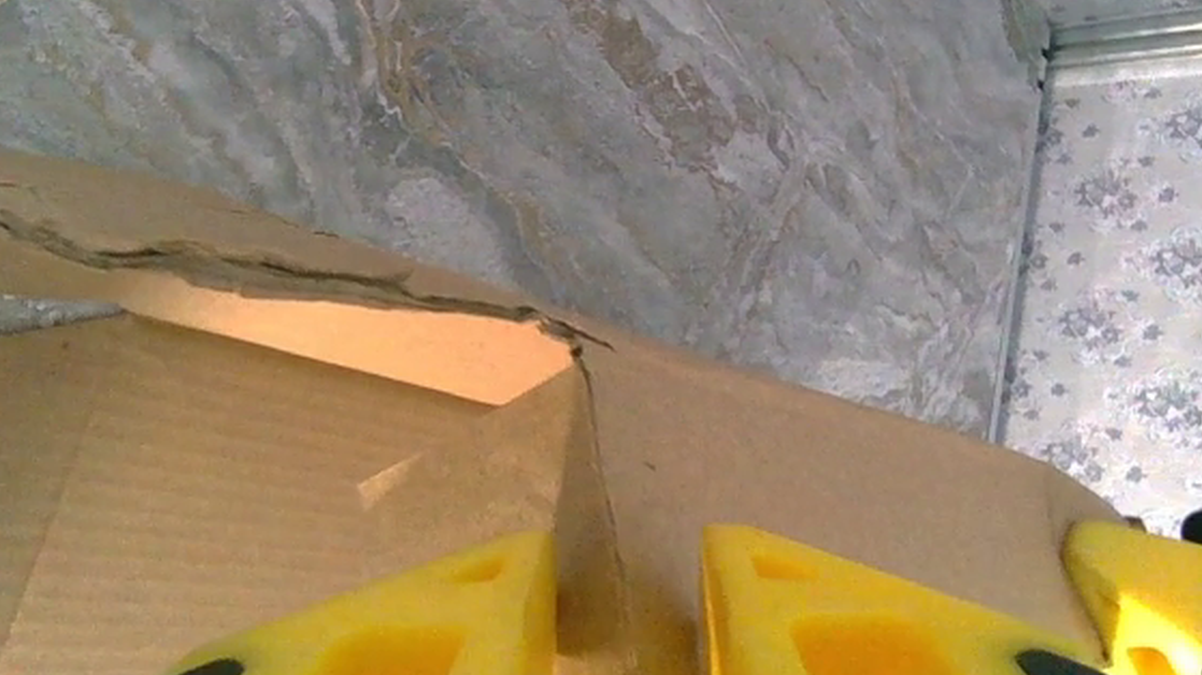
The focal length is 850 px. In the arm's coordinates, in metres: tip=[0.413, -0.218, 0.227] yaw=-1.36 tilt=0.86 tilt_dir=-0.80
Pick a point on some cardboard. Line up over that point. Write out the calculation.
Cardboard: at (162, 478)
Spot straight below the gripper: (622, 570)
Offset right in the picture ≈ 0.004 m
Offset up in the picture ≈ -0.030 m (measured in the arm's xy plane; from this camera angle, the point appears above the landing spot)
Picture right, in the arm's axes = (cos(yaw), sin(yaw)) = (cos(-1.36), sin(-1.36)) = (0.209, -0.978)
Picture up, in the arm's axes = (-sin(yaw), cos(yaw)) = (0.978, 0.209)
Move = offset right × picture right + offset up × picture up = 0.004 × (0.209, -0.978) + (-0.030) × (0.978, 0.209) = (-0.029, -0.010) m
Target = tip + move = (0.413, -0.218) + (-0.029, -0.010) = (0.384, -0.228) m
Distance to move = √((-0.029)² + (-0.010)²) = 0.031 m
Lined up before moving (within 0.02 m)? 0.031 ≥ 0.02, so no
